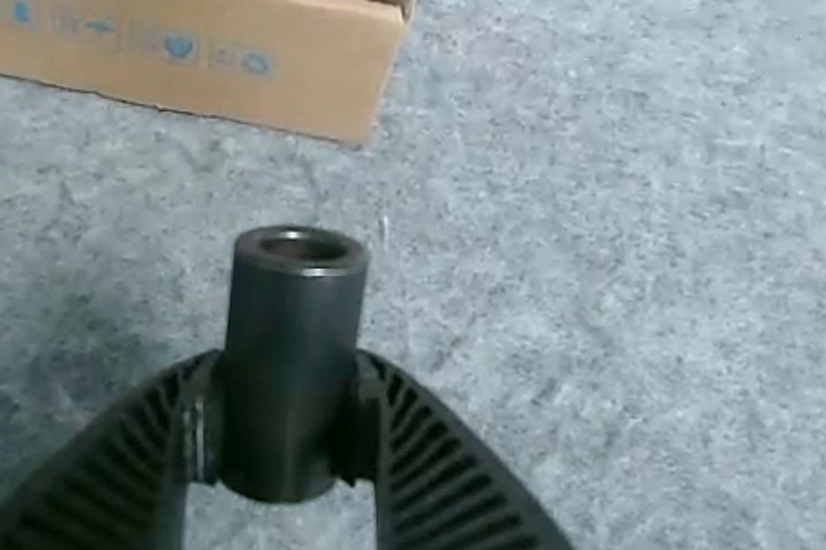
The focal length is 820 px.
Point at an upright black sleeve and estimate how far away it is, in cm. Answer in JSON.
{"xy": [296, 329], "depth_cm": 11.6}
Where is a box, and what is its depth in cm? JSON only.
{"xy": [88, 19], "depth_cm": 22.8}
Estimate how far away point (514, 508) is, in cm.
9.1
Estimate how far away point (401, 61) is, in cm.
28.8
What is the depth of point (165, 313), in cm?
21.0
